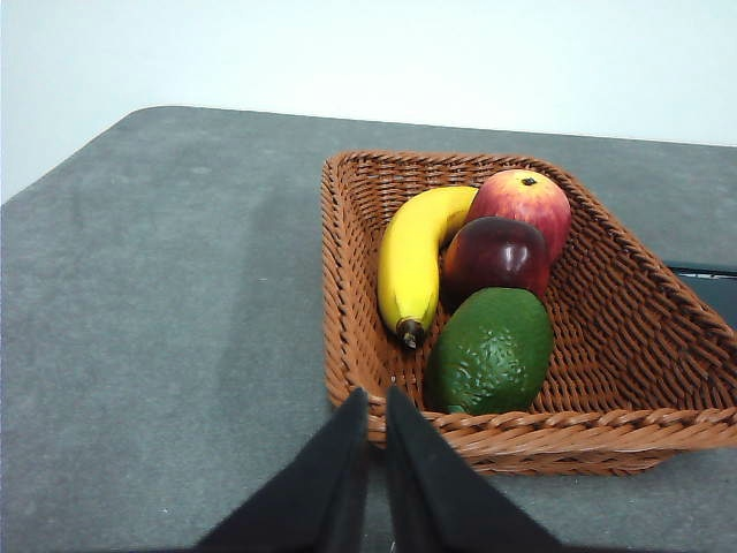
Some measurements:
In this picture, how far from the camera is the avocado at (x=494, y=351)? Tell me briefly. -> Depth: 23.0 centimeters.
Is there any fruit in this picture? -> Yes, there are several pieces of fruit.
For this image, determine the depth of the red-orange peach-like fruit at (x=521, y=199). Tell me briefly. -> Roughly 33.4 centimeters from the viewpoint.
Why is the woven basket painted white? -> The woven basket isn't white; it is brown.
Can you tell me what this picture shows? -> A brown wicker basket on a gray surface holds a yellow banana, two reddish round fruits and a green avocado-like fruit, with a dark gripper at the bottom edge.
